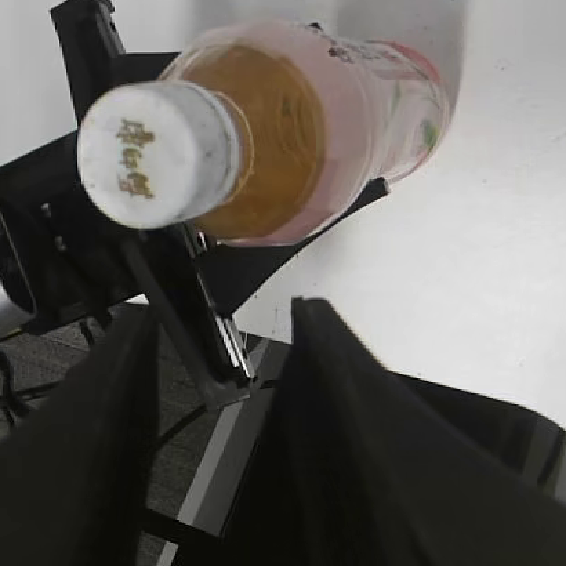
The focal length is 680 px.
Is the gripper misaligned with the bottle by more than 2 cm?
Yes
Keeping the white cap @ (159, 144) where it is, which way must the bottle be moved to reach it, right or left?
Left
Which vertical direction in the image takes the gripper toward the white cap @ (159, 144), down or up?
Up
